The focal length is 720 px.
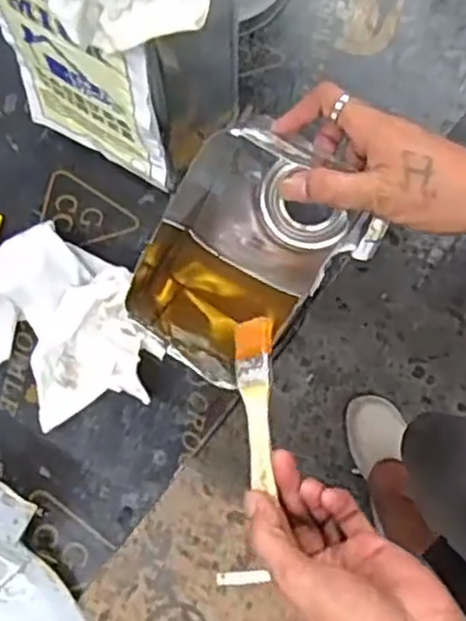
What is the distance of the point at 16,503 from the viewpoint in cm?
47.0

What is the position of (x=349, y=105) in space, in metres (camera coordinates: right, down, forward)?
(0.071, -0.128, 0.440)

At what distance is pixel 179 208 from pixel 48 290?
119 mm

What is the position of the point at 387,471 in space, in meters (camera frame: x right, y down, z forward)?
(0.267, 0.276, 1.325)

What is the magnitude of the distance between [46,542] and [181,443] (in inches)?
4.80

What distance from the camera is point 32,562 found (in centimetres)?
51.9

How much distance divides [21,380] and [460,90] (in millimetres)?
455

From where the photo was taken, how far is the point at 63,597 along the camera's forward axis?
525mm

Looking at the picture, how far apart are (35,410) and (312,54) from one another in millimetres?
391

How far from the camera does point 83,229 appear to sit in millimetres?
601

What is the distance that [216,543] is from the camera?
4.443 feet

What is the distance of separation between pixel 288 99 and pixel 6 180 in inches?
10.28

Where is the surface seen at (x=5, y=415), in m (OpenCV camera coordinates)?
(-0.177, 0.080, 0.560)

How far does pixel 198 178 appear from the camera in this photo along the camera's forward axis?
53.9 cm

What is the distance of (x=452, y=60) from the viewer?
2.101 ft

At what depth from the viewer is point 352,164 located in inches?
19.62

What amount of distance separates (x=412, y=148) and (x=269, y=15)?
0.962ft

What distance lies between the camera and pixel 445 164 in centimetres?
41.6
